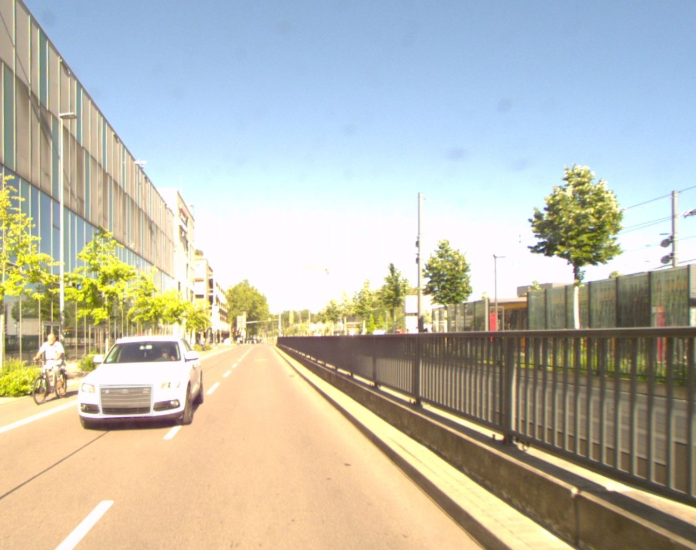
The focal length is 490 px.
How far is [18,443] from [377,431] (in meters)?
5.92

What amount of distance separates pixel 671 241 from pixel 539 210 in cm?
2206

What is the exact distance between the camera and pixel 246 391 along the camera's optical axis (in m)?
14.0

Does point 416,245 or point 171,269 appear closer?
point 416,245

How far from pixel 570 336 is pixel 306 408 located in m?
8.61

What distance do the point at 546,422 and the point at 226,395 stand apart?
10664 mm

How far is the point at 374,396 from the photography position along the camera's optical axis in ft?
29.6

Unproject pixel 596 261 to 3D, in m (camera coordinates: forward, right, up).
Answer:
(15.36, 6.64, 0.24)

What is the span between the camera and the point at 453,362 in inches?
218

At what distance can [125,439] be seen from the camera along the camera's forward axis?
7.36 metres

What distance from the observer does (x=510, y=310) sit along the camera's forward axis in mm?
30266

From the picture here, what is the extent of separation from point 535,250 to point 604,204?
2.05 meters

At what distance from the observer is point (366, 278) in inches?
1801

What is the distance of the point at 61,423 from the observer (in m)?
8.91

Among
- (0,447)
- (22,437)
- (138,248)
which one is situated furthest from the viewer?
(138,248)

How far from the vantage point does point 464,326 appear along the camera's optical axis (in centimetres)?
2661

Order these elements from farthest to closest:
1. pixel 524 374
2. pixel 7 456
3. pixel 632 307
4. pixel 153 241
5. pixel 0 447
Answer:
1. pixel 153 241
2. pixel 632 307
3. pixel 0 447
4. pixel 7 456
5. pixel 524 374

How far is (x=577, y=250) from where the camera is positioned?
15648 millimetres

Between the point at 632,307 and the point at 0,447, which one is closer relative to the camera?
the point at 0,447

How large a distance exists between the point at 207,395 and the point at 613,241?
11866 millimetres

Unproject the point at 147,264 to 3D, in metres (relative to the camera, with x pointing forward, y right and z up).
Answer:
(45.43, -19.72, 1.06)

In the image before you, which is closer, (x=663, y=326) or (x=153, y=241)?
(x=663, y=326)

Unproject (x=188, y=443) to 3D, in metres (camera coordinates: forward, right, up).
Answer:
(7.16, -2.54, -2.65)
